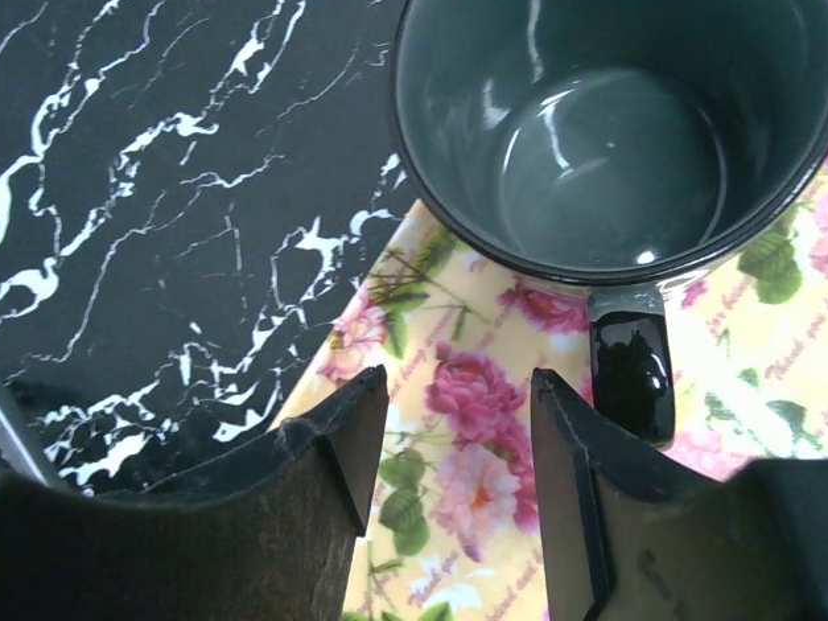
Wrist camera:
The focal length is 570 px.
Relative to the dark teal cup at 621,112, does the gripper go away from or toward it when sliding slightly left in the camera's view?
Away from.
Would someone who claims the dark teal cup at 621,112 lies left of the image centre be mistaken?
Yes.
